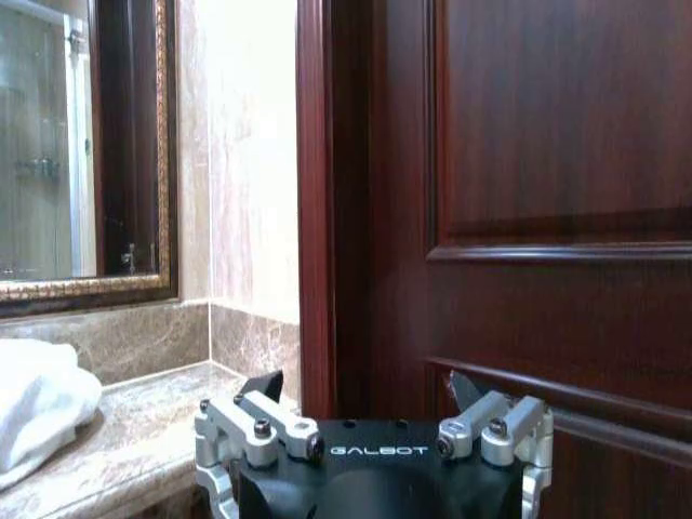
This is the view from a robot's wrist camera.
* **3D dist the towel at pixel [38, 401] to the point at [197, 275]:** 43.3 centimetres
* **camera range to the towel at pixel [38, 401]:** 47.0 centimetres
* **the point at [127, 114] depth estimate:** 163.2 centimetres
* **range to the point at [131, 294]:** 76.1 centimetres
